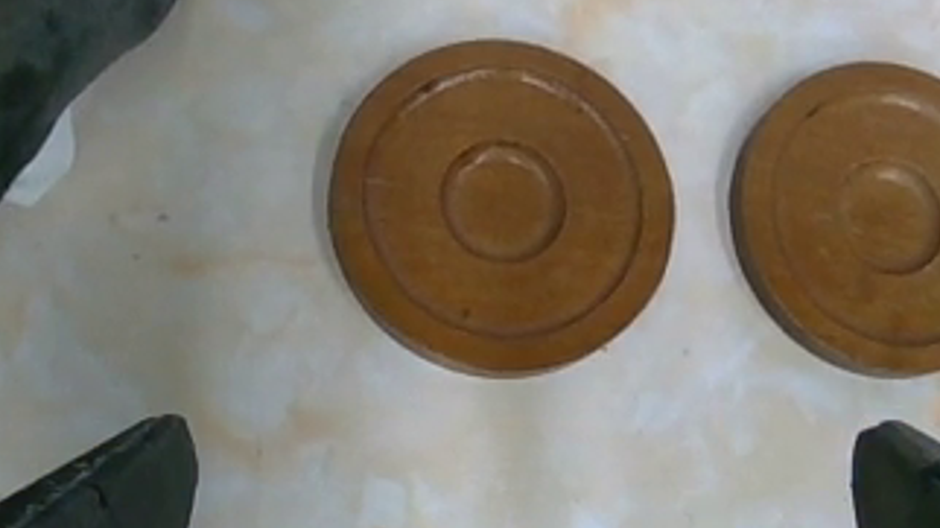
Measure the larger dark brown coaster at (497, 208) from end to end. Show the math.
Actual size ~ 10.9 cm
Endpoints: (331, 208), (672, 208)
Size in the image = 672 - 331 = 341 px
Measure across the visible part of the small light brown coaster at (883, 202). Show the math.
Actual size ~ 10.8 cm
Endpoints: (887, 65), (887, 374)
Size in the image = 374 - 65 = 309 px
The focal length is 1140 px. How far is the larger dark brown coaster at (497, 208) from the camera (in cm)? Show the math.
Depth = focal length * actual size / size in the image = 1140 * 10.9 / 341 = 36.4 cm
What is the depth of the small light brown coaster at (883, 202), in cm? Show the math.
Depth = focal length * actual size / size in the image = 1140 * 10.8 / 309 = 39.8 cm
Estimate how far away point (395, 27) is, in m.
0.38
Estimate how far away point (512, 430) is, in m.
0.35
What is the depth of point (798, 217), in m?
0.38
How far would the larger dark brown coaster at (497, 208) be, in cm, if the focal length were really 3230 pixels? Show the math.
Depth = focal length * actual size / size in the image = 3230 * 10.9 / 341 = 103.2 cm
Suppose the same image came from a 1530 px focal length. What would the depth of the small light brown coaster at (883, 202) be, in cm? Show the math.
Depth = focal length * actual size / size in the image = 1530 * 10.8 / 309 = 53.5 cm
